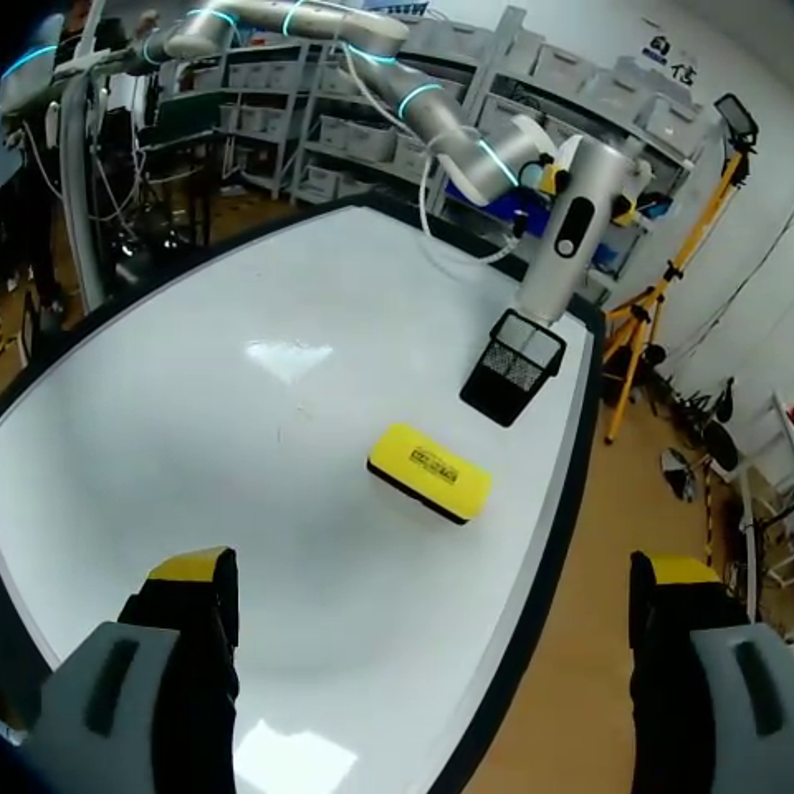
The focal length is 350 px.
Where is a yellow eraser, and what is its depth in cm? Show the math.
Pixel: (452, 487)
Edge pixels: (378, 442), (483, 504)
Span in the image = sqrt((483 - 378)**2 + (504 - 442)**2) = 122 px
Real span ~ 10.8 cm
Distance from the camera = focal length * real span / span in the image = 350 * 10.8 / 122 = 31.0 cm
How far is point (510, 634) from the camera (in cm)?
25.2
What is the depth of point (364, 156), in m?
1.795
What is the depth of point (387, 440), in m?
0.306
